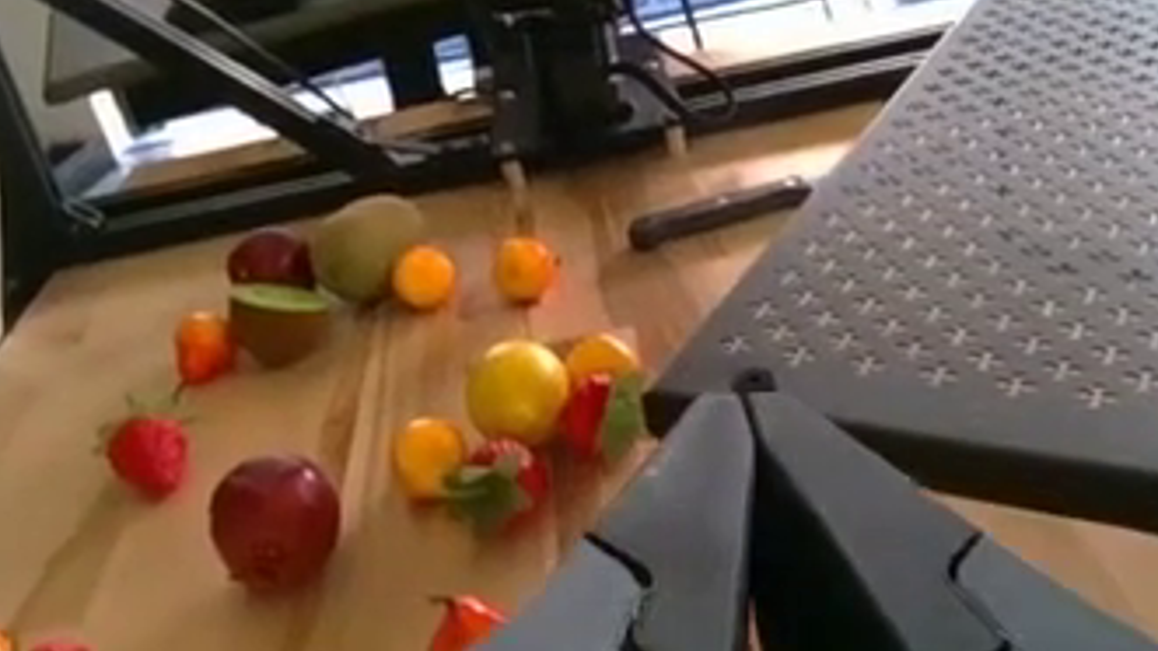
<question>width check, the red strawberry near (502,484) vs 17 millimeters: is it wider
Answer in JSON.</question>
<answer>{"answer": true}</answer>
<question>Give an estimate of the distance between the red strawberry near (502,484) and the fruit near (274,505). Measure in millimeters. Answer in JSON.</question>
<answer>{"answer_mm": 81}</answer>
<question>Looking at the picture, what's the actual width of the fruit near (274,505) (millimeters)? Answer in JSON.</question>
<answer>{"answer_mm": 44}</answer>
